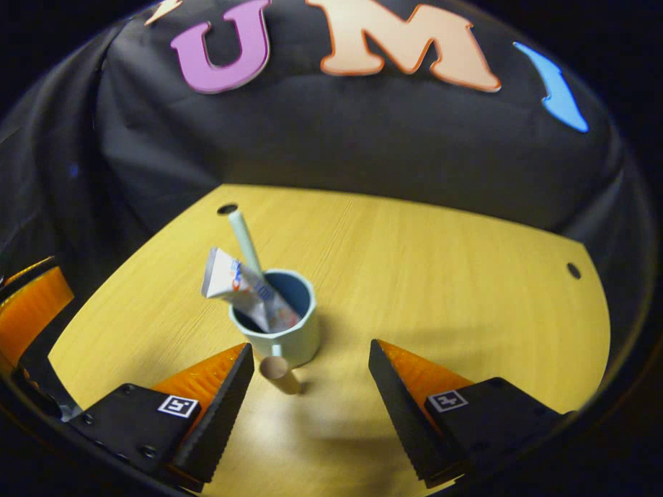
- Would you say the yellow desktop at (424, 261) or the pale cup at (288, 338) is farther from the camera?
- the yellow desktop
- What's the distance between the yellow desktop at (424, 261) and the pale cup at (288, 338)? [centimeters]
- about 30.6 cm
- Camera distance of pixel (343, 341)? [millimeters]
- about 288 mm
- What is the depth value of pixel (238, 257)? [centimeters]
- about 42.5 cm
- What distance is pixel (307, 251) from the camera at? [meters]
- about 0.440 m
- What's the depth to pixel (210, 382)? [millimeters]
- about 86 mm
